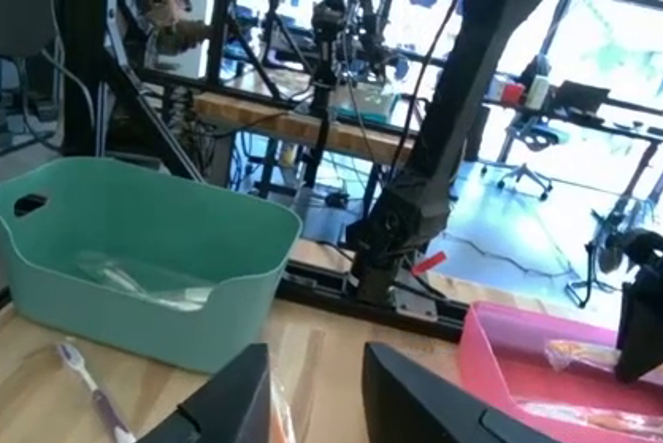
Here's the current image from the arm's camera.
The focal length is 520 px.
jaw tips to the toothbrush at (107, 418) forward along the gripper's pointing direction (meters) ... 0.249
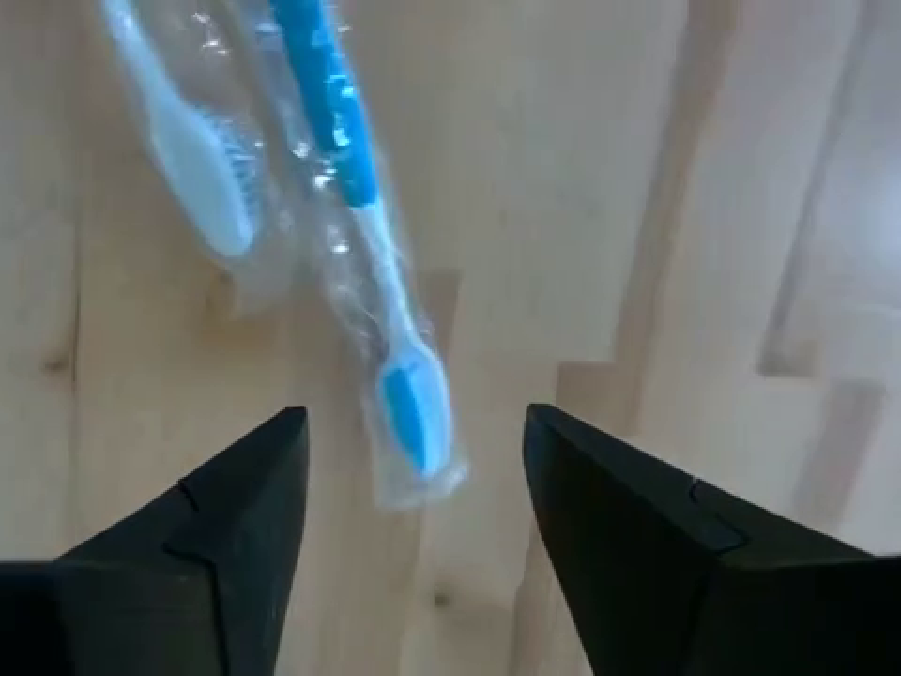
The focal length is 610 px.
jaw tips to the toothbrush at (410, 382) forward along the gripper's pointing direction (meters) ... 0.028
